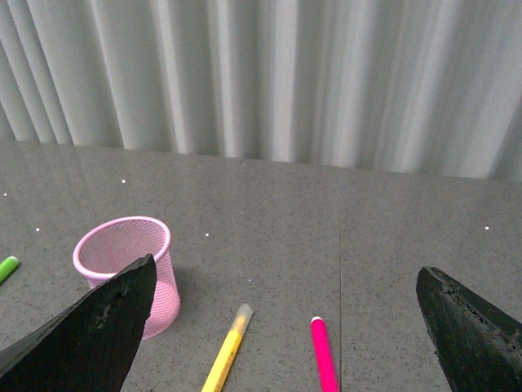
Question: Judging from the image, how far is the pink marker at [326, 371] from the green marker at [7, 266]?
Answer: ~402 millimetres

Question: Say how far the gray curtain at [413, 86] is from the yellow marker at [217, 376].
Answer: ~564 millimetres

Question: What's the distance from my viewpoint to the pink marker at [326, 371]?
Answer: ~288 millimetres

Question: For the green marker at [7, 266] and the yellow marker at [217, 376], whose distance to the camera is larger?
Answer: The green marker

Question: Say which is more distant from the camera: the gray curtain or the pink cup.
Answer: The gray curtain

